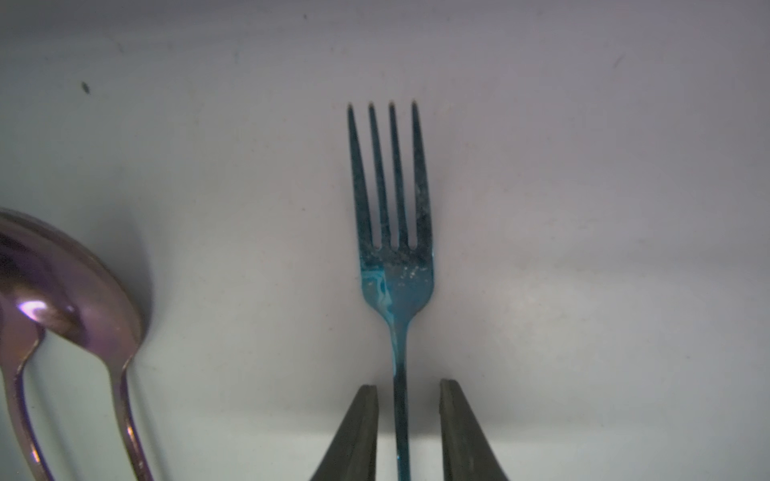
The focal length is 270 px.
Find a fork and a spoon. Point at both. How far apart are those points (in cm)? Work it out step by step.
Fork: pixel (394, 267), depth ~ 8.2 cm
Spoon: pixel (70, 300), depth ~ 8.1 cm
Gap in the image plane ~ 9.8 cm
Depth gap = 8.2 - 8.1 = 0.1 cm
Total distance = sqrt(gap in the image plane**2 + depth gap**2) = sqrt(9.8**2 + 0.1**2) = 9.8 cm
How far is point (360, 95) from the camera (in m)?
0.074
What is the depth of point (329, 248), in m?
0.083
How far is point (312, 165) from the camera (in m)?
0.078
